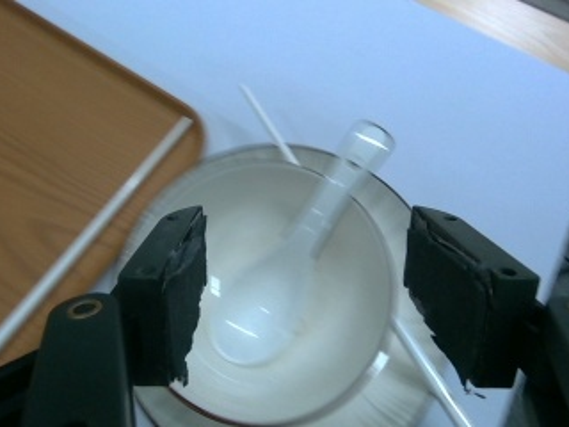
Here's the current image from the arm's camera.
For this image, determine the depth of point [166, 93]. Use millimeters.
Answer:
276
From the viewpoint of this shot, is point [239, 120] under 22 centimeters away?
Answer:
No.
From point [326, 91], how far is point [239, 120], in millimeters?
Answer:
74
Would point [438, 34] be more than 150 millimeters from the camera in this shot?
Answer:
Yes.
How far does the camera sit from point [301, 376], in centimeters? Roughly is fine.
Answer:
19
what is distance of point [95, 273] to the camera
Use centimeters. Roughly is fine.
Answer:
23
